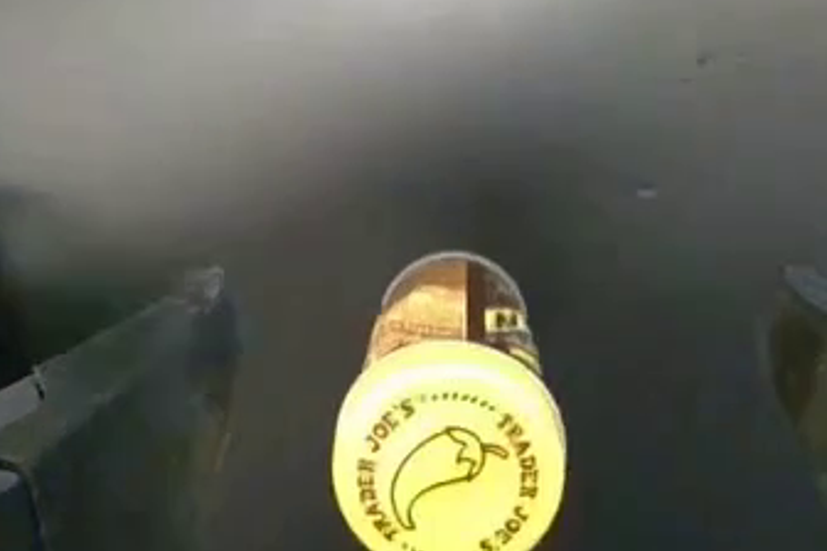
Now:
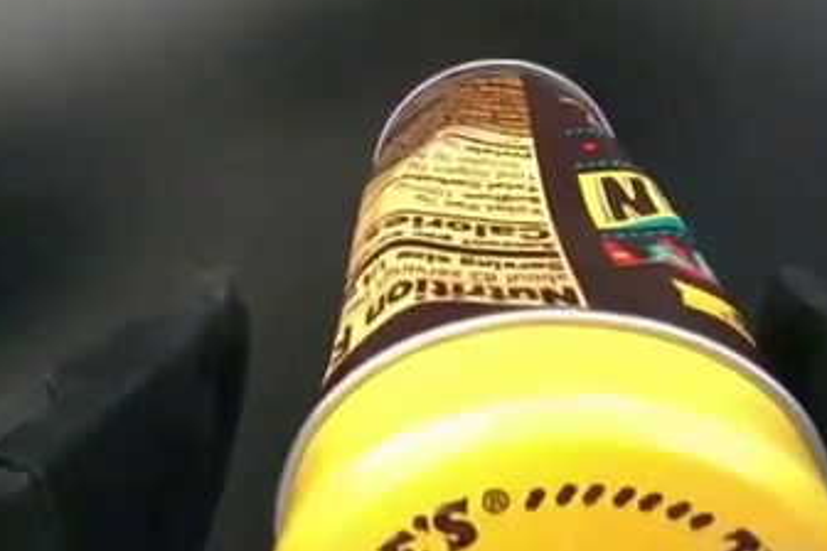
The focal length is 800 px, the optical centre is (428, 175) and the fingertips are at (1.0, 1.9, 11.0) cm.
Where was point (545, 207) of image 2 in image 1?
[464, 322]
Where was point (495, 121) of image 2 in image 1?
[448, 285]
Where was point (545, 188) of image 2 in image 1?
[467, 315]
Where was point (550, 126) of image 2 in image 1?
[476, 289]
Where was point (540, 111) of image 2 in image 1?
[469, 284]
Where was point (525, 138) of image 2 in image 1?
[461, 293]
